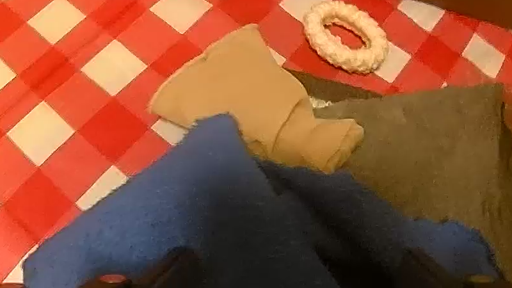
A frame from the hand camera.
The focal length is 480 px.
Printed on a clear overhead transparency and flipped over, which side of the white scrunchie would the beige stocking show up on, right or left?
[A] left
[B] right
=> [B]
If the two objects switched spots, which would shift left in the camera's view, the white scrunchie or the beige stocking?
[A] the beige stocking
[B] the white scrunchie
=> [B]
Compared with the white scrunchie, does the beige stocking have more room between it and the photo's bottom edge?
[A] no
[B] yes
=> [A]
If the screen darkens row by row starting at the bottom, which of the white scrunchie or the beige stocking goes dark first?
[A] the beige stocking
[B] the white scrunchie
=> [A]
